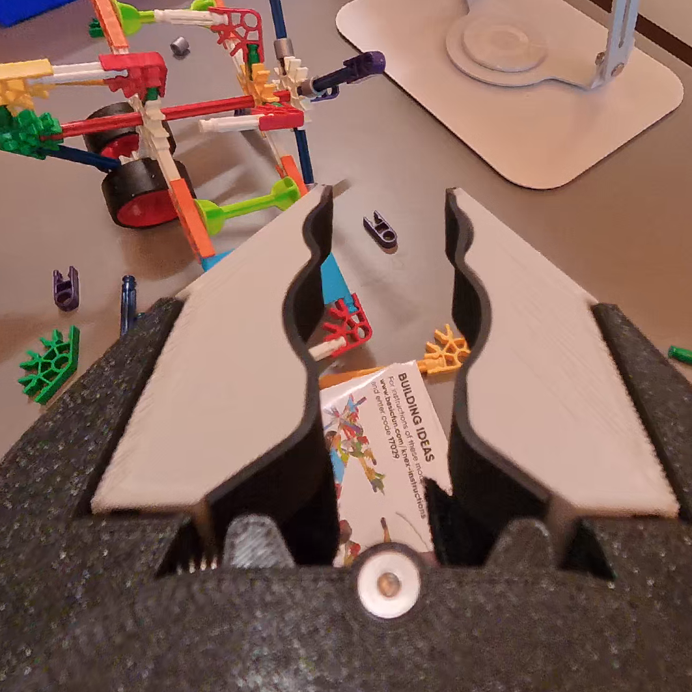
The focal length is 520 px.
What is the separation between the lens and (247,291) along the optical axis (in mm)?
97

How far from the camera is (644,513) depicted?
0.064 metres

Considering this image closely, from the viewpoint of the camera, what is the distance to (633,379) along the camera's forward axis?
0.077m

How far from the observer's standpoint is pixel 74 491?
0.233ft

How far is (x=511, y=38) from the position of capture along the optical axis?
33.5 centimetres

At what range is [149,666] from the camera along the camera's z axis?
0.054 metres

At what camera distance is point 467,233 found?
115 mm

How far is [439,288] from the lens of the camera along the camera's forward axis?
27.8cm
